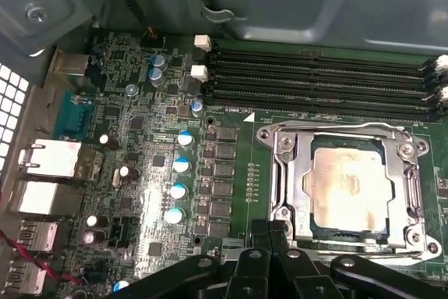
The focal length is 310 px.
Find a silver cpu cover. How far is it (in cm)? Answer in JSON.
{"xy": [350, 190], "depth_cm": 16.6}
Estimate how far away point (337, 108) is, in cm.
18.7
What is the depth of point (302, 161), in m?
0.171
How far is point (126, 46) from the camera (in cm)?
19.7
